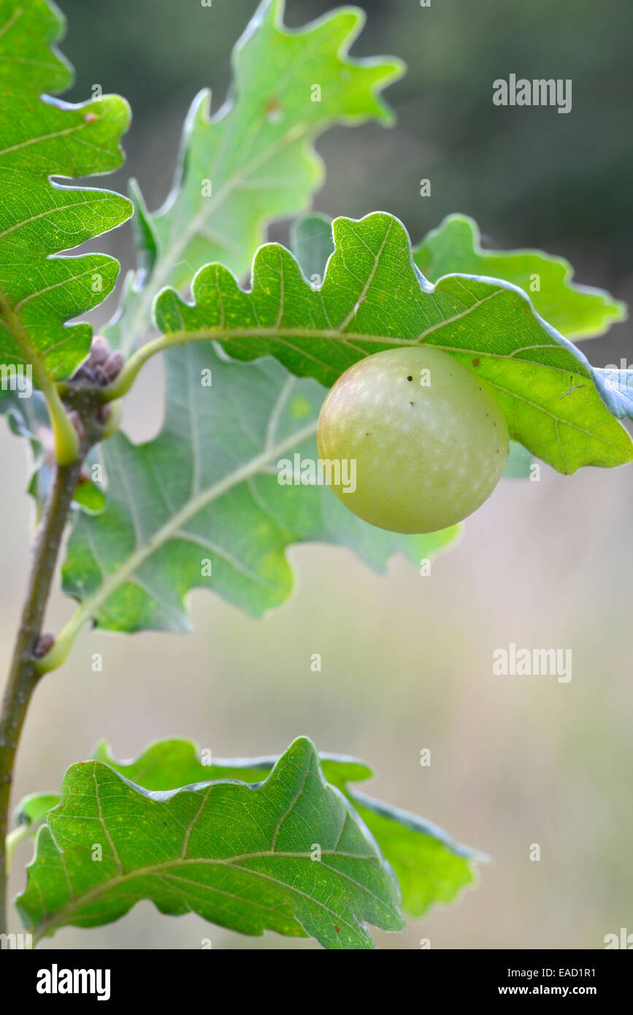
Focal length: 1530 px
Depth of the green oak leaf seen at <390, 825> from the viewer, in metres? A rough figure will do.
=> 0.20 metres
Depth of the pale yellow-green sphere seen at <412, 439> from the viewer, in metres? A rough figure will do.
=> 0.15 metres
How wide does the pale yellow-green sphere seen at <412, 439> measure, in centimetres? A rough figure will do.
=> 2 centimetres
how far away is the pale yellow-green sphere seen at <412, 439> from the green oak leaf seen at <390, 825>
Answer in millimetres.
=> 74 millimetres
